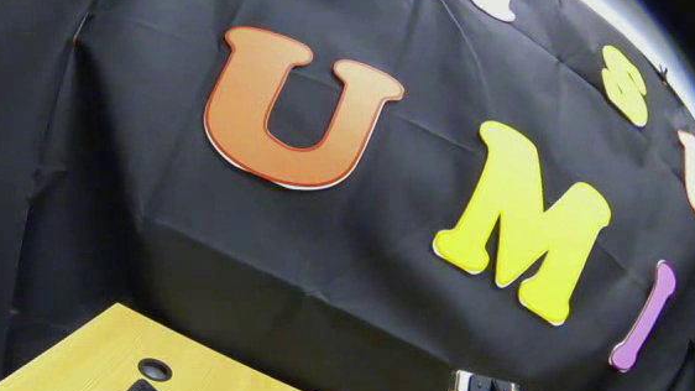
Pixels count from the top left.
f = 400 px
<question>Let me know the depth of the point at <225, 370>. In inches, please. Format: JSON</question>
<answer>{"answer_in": 22.1}</answer>
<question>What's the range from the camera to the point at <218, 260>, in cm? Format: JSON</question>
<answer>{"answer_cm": 61.7}</answer>
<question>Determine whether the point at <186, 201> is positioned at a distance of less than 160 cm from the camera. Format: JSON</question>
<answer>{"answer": true}</answer>
